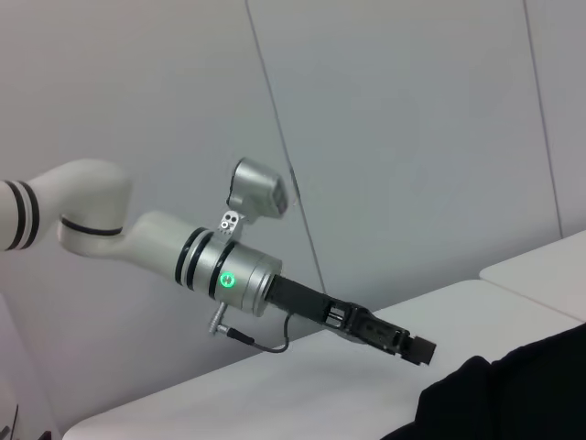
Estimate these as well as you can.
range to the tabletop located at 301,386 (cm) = 64.2
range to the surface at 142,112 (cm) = 72.7
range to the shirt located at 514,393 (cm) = 51.3
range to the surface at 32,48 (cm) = 68.1
